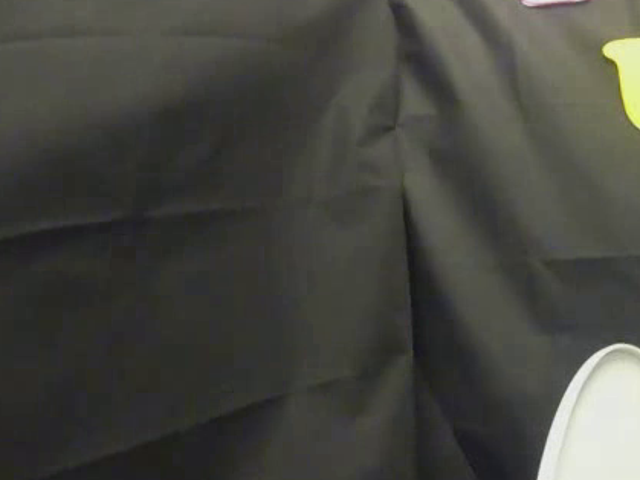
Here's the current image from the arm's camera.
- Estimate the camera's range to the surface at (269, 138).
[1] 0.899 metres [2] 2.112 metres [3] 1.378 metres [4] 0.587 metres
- 1
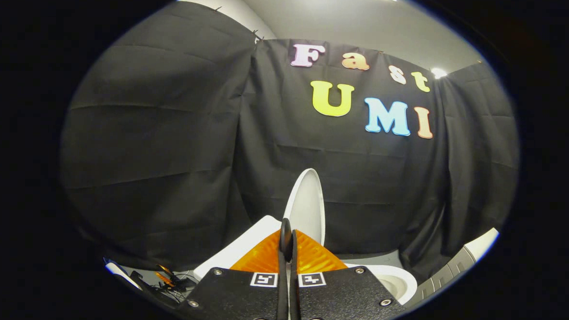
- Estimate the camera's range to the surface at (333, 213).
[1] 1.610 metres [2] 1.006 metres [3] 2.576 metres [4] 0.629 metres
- 2
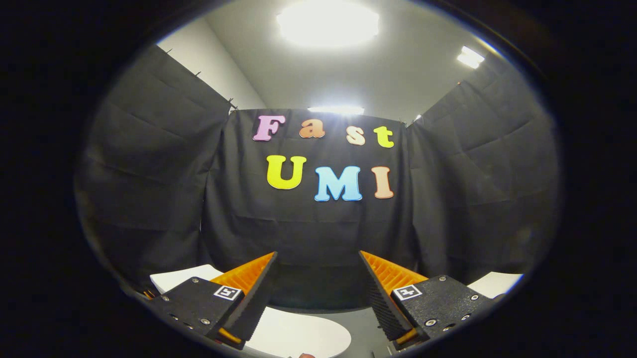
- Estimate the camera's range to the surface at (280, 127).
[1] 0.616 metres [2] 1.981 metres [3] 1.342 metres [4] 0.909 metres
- 3
